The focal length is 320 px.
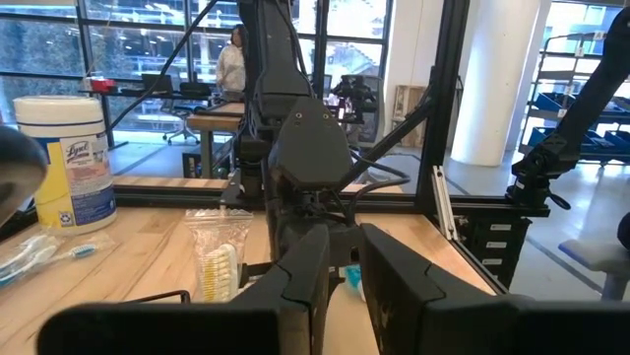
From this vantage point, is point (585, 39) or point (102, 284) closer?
point (102, 284)

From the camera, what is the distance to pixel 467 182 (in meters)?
3.68

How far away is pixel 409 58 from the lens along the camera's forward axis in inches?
175.91

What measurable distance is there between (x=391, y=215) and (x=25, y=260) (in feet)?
1.93

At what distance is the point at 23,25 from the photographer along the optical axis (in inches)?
158.97

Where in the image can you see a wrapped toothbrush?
(219, 265)

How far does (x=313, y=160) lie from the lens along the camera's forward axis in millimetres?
255

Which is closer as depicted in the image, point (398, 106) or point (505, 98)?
point (505, 98)

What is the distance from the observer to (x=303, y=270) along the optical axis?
0.232ft

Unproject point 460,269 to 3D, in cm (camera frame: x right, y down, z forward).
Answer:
(21.6, 13.4, 47.9)

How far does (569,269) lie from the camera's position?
6.850 feet

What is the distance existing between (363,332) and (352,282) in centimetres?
8.0

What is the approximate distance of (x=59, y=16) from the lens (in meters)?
4.03

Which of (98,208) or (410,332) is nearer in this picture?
(410,332)

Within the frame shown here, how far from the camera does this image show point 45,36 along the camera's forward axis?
4.09m

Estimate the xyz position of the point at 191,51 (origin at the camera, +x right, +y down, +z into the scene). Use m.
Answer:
(-1.662, -1.703, 4.197)

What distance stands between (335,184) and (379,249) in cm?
17.4

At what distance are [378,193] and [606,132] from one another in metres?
5.04
